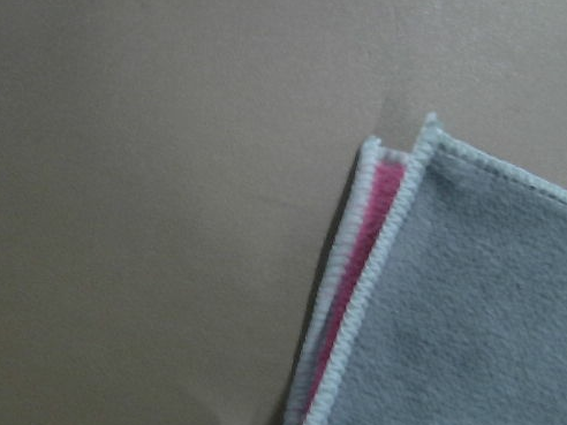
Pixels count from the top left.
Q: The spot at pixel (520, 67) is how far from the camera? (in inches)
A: 7.5in
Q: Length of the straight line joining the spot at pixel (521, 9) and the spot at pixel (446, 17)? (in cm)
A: 3.1cm
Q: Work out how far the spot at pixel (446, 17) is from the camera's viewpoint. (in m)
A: 0.188m
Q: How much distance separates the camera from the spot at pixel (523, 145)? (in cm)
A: 18.9cm
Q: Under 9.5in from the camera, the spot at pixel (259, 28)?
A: yes
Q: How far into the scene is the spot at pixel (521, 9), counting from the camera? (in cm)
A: 19.3cm
